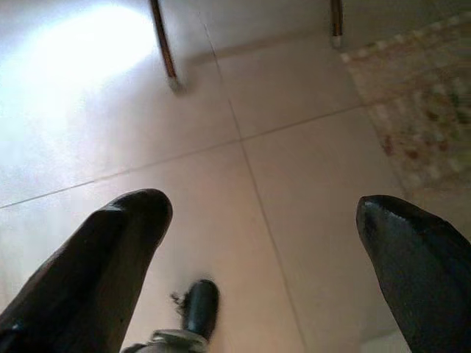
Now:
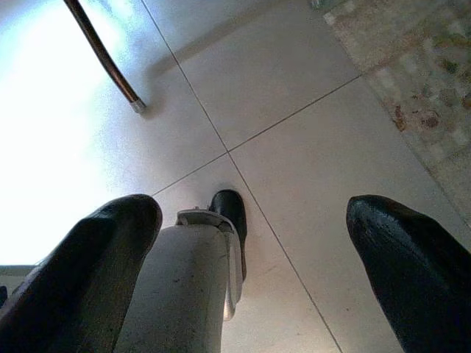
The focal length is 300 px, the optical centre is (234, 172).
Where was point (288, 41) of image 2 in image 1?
[309, 65]
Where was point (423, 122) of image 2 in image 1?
[407, 153]
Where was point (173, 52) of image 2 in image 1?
[214, 50]
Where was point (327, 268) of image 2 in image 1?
[308, 260]
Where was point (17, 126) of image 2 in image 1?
[58, 75]
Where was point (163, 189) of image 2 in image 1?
[175, 158]
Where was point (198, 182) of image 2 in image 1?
[209, 159]
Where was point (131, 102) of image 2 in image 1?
[170, 77]
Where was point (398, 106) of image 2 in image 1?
[388, 136]
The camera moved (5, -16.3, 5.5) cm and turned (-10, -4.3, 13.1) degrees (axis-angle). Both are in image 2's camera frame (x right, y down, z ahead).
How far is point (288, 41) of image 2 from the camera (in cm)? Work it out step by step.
Same point in image 1: (309, 65)
Lens distortion: small
Without the rotation = (309, 65) rotated by (10, 4.3, -13.1) degrees = (305, -20)
Parallax in y = -20 - 41 = -61 px
Pixels from centre = -20 - 172 = -192 px
Depth = (focal length × move down - pixels from centre × move ahead) / parallax = (300 × (-16.3) - (-192) × 5.5) / (-61) = (-4890 - (-1056)) / (-61) = -3834 / (-61) = 62.9 cm
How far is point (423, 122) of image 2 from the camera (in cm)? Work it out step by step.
Same point in image 1: (407, 153)
Lens distortion: small
Without the rotation = (407, 153) rotated by (10, 4.3, -13.1) degrees = (430, 52)
Parallax in y = 52 - 122 = -70 px
Pixels from centre = 52 - 172 = -120 px
Depth = (focal length × move down - pixels from centre × move ahead) / parallax = (300 × (-16.3) - (-120) × 5.5) / (-70) = (-4890 - (-660)) / (-70) = -4230 / (-70) = 60.4 cm
